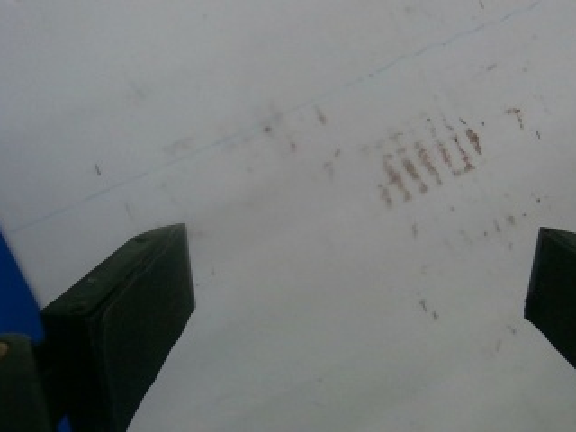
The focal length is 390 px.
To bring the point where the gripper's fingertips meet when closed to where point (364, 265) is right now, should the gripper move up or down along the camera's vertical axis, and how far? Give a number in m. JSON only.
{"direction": "down", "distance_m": 0.021}

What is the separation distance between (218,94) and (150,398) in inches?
6.76

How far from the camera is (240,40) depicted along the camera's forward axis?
0.225 metres

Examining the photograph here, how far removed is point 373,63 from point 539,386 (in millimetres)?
224

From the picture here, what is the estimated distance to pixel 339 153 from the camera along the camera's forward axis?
0.226m

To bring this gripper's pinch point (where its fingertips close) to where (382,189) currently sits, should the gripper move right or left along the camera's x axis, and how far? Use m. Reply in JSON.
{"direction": "right", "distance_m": 0.037}

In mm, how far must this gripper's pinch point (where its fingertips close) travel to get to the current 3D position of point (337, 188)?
116

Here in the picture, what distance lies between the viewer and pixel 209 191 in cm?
22.2

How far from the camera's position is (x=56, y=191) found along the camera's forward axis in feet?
0.715

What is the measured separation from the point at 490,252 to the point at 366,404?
118mm

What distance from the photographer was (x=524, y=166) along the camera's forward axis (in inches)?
9.17

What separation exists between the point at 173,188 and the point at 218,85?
0.206ft

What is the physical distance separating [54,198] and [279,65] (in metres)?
0.143

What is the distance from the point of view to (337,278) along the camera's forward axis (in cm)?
22.5

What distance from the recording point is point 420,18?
231 mm

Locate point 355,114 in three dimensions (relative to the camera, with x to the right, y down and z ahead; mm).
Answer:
(40, -60, 227)

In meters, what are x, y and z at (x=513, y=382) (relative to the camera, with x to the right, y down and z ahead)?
(0.140, 0.104, 0.230)

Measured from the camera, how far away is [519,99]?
23.4 centimetres

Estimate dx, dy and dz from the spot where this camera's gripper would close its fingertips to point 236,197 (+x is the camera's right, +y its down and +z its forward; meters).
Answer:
(-0.047, -0.018, 0.110)

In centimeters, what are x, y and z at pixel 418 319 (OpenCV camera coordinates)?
(7.8, 6.2, 22.7)

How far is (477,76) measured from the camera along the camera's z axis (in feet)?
0.762

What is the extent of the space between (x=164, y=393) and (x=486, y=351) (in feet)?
0.623
